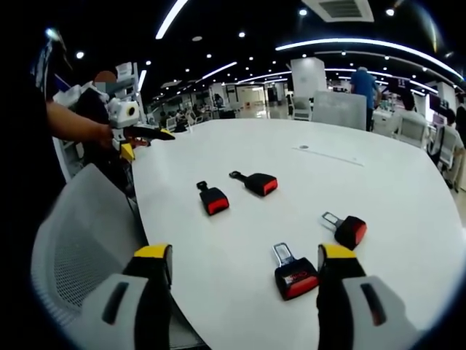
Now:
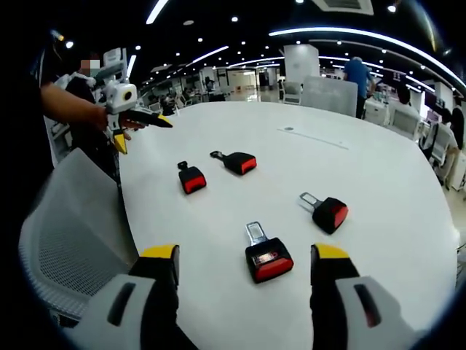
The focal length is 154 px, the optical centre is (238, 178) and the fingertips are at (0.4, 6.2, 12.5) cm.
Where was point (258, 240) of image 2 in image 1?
[286, 260]
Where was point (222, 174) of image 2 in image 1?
[243, 195]
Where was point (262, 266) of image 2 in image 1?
[293, 285]
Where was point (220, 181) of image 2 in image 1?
[243, 202]
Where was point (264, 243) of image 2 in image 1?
[293, 263]
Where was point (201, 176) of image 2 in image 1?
[224, 197]
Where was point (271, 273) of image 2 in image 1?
[301, 291]
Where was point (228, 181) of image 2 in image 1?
[250, 203]
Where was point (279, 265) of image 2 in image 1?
[309, 282]
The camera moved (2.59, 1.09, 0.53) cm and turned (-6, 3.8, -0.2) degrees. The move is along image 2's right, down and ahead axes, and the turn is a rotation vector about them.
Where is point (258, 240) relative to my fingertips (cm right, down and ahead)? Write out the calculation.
Match in image 1: (286, 260)
Lens distortion: too large to triangulate
Estimated depth ≈ 19.4 cm
Right of the camera ≈ 2.6 cm
Down from the camera ≈ 8.3 cm
Offset = (right, down, depth) − fingertips = (2.6, 8.3, 19.4) − (0.4, 6.2, 12.5) = (2.2, 2.1, 6.9) cm
Between the fingers? no
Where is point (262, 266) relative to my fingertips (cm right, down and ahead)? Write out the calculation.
Match in image 1: (293, 285)
Lens distortion: too large to triangulate
Estimated depth ≈ 14.5 cm
Right of the camera ≈ 2.6 cm
Down from the camera ≈ 9.5 cm
Offset = (right, down, depth) − fingertips = (2.6, 9.5, 14.5) − (0.4, 6.2, 12.5) = (2.2, 3.3, 2.0) cm
Between the fingers? no
